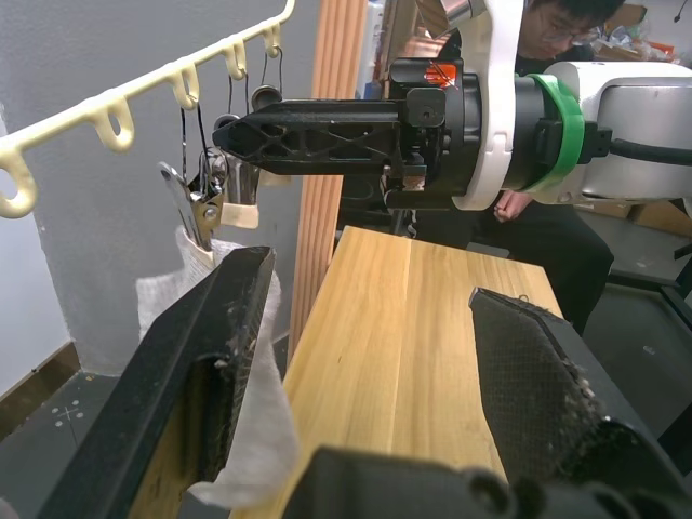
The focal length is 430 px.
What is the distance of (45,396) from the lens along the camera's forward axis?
2.882 ft

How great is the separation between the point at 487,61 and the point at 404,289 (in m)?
0.41

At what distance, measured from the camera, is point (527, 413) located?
0.07 m

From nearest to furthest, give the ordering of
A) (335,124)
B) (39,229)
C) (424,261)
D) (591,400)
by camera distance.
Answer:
1. (591,400)
2. (335,124)
3. (424,261)
4. (39,229)

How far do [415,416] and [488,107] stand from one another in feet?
0.98

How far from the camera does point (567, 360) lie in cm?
6.7

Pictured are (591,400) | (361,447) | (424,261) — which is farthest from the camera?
(424,261)

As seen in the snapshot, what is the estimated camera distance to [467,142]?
0.518ft

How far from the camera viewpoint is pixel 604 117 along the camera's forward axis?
6.46 inches

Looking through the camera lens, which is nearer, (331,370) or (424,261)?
(331,370)

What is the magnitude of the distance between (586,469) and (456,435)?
326 mm

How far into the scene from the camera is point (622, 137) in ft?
0.54

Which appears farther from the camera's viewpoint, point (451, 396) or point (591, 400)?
point (451, 396)

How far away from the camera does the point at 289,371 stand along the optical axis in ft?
1.42

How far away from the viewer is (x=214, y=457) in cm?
6.8

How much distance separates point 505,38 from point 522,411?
0.424 feet

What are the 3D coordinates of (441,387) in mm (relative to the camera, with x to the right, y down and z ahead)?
(92, 122, 404)

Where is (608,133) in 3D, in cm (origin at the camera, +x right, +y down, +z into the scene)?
(10.1, -4.9, 16.1)

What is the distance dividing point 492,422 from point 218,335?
59 millimetres

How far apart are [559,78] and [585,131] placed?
30 mm

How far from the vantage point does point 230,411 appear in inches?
2.60

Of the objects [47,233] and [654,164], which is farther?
[47,233]

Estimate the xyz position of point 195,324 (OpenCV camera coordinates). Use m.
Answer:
(-0.024, 0.010, 0.066)
